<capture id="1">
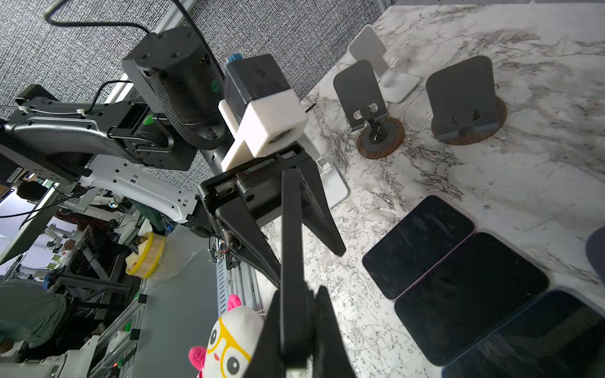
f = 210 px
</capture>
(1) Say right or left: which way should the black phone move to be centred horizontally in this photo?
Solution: left
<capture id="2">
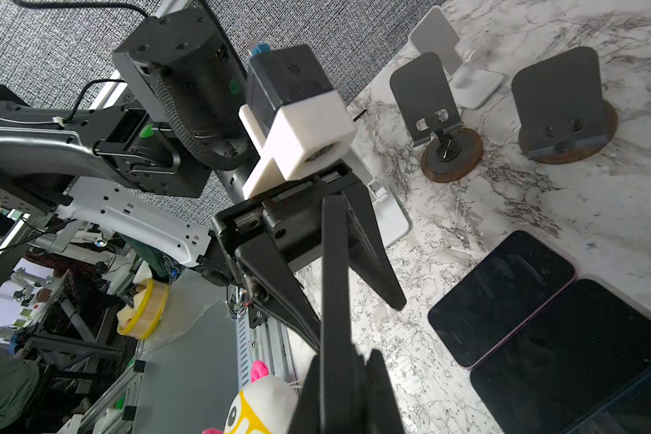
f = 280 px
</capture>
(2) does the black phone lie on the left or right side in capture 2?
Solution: right
